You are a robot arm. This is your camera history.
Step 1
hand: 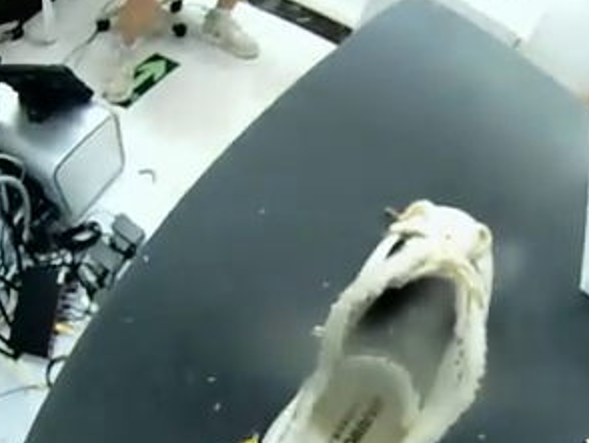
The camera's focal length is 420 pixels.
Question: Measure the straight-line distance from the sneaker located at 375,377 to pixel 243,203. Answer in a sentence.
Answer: The segment joining the sneaker located at 375,377 and pixel 243,203 has a length of 17.1 centimetres.

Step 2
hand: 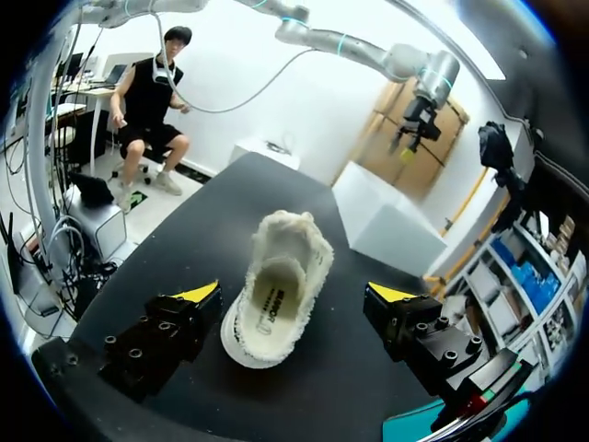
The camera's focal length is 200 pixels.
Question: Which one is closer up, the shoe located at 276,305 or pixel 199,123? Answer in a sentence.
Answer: Of pixel 199,123 and the shoe located at 276,305, the one nearer the lens is the shoe located at 276,305.

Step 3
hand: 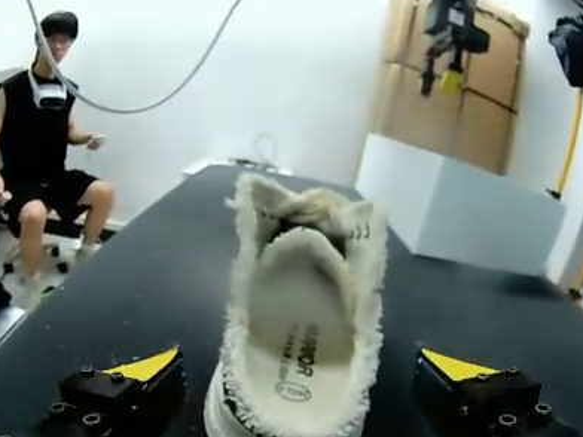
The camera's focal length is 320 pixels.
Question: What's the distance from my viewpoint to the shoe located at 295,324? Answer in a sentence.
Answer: Relative to the camera, the shoe located at 295,324 sits at a depth of 18.4 centimetres.

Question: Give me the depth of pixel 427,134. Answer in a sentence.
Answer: Seen from the camera, pixel 427,134 lies at a depth of 140.4 centimetres.

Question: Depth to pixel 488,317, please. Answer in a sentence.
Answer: From the viewpoint of this photo, pixel 488,317 is 27.7 centimetres away.

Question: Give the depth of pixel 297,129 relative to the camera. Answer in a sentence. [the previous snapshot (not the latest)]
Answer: Pixel 297,129 lies at roughly 145.3 centimetres from the camera.

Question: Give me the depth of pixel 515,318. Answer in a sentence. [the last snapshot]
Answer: Pixel 515,318 appears at a camera distance of 28.0 centimetres.

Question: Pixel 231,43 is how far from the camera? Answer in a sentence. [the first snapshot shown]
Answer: Pixel 231,43 lies at roughly 157.5 centimetres from the camera.

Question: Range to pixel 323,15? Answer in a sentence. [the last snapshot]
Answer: The depth of pixel 323,15 is 138.1 centimetres.

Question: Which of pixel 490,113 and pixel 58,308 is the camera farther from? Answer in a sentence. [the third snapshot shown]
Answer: For pixel 490,113 versus pixel 58,308, the deeper object is pixel 490,113.

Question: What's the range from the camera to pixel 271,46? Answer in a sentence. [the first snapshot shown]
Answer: The range from the camera to pixel 271,46 is 165.1 centimetres.

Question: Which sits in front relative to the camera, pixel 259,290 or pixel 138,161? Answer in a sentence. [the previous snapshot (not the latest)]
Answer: Checking pixel 259,290 against pixel 138,161, the one with less depth is pixel 259,290.

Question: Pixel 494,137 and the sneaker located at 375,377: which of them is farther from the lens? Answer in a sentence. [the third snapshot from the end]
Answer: Between pixel 494,137 and the sneaker located at 375,377, the more distant from the lens is pixel 494,137.

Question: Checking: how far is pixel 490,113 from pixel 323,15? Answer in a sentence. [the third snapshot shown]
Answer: The actual distance between pixel 490,113 and pixel 323,15 is close to 101.1 centimetres.

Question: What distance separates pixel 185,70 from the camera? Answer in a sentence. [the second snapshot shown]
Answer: Seen from the camera, pixel 185,70 lies at a depth of 119.1 centimetres.

